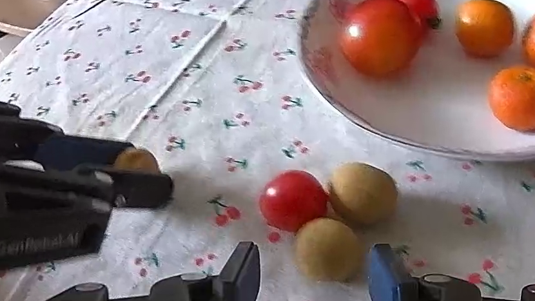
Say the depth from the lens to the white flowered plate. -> Around 9.5 inches
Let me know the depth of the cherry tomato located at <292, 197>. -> Around 7.8 inches
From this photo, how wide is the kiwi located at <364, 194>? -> Around 1.1 inches
